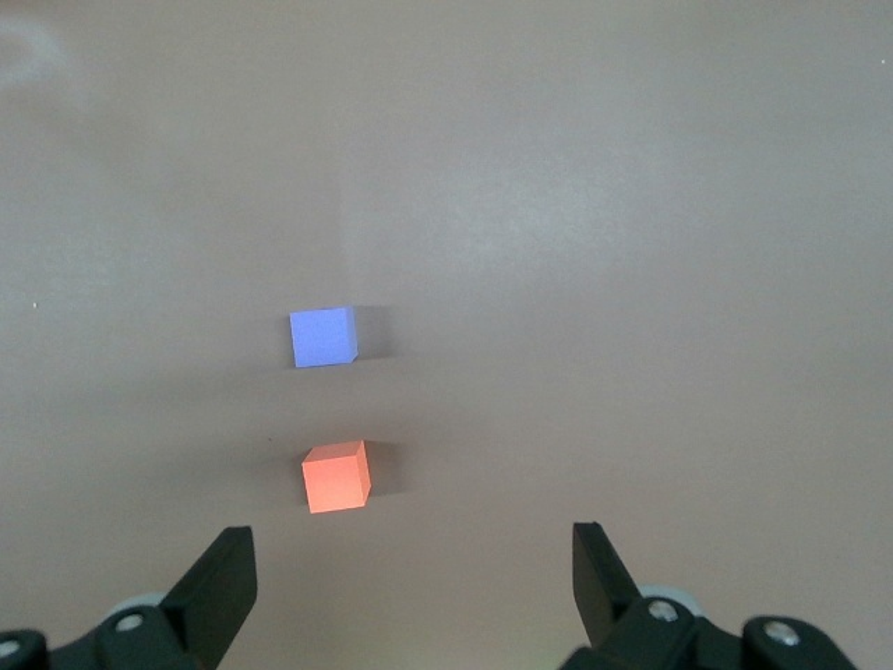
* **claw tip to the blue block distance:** 44 cm
